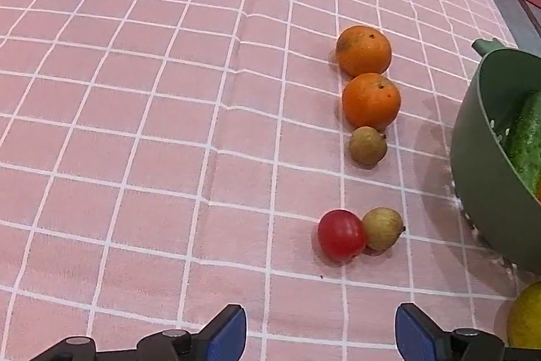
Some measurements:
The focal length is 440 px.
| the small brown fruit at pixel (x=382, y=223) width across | 0.024 m. |
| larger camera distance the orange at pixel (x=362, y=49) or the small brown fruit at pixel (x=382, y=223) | The orange. |
